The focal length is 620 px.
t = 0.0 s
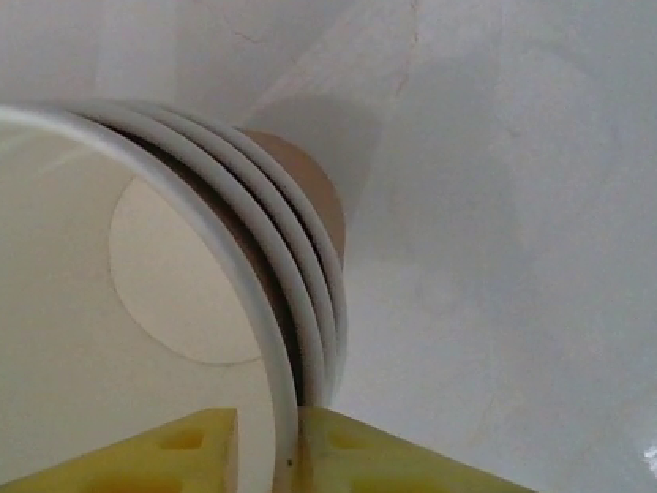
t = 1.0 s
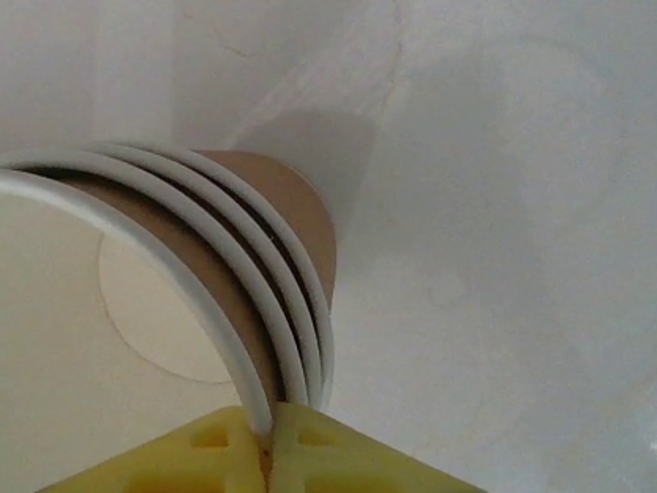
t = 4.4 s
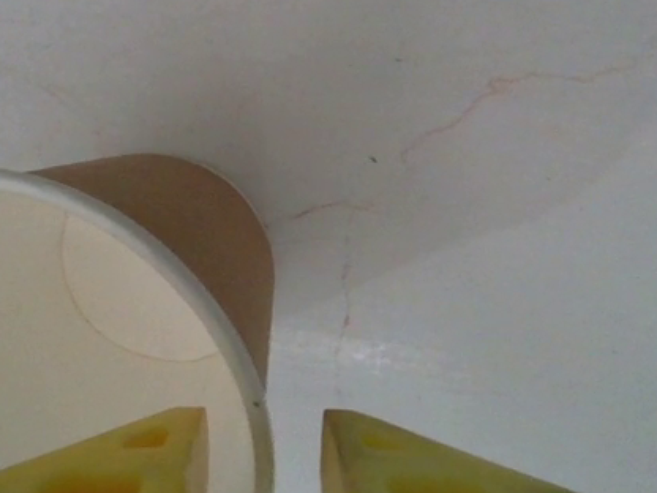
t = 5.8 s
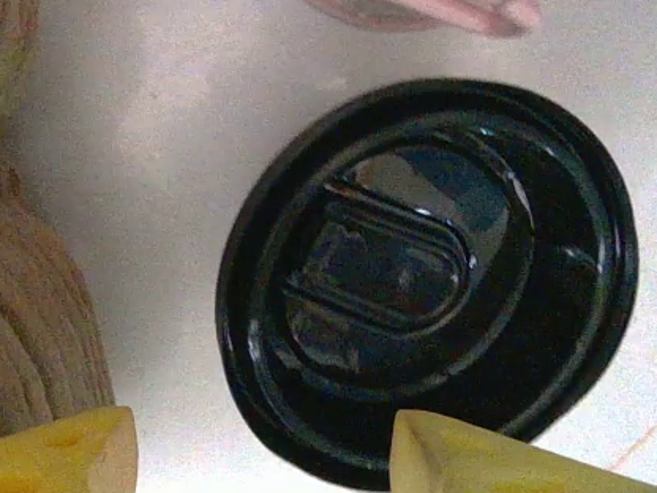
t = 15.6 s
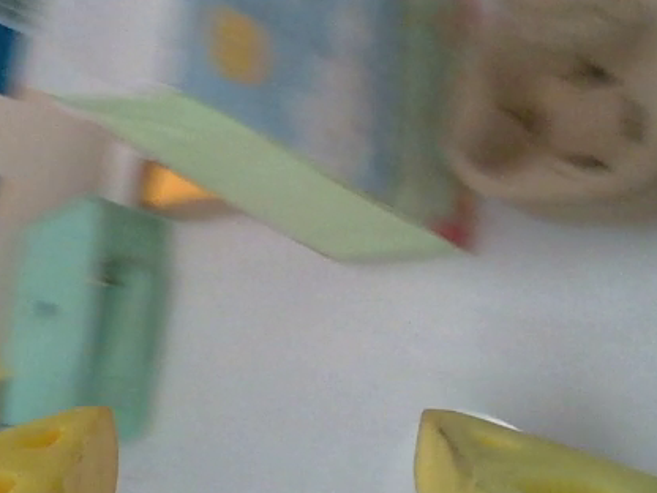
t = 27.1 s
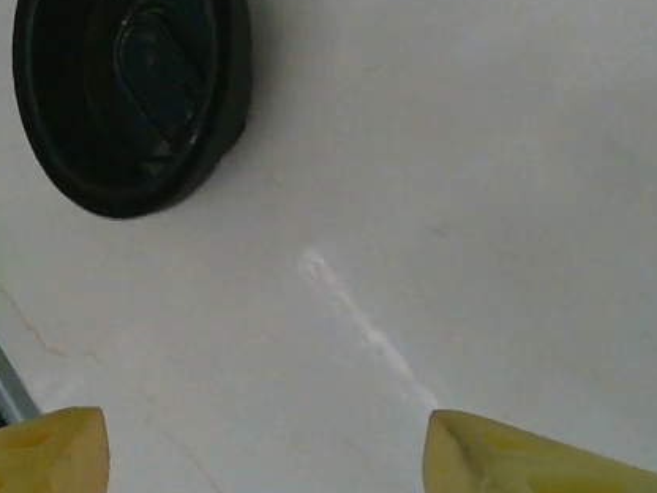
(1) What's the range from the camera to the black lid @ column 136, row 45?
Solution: approx. 7.1 inches
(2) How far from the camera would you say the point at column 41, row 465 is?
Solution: approx. 2.8 inches
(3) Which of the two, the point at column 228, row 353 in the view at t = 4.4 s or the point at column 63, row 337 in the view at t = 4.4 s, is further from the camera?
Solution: the point at column 63, row 337 in the view at t = 4.4 s
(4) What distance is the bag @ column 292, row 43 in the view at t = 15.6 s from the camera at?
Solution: approx. 10.4 inches
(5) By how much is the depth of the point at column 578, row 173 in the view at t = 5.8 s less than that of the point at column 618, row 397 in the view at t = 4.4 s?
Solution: 1.6 inches
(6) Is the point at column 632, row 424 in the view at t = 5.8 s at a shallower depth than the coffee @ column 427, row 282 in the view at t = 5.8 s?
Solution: nope
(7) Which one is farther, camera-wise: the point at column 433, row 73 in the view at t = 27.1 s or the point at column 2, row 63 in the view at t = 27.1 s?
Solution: the point at column 2, row 63 in the view at t = 27.1 s
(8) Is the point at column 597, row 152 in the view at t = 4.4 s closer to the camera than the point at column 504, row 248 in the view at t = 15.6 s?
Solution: yep
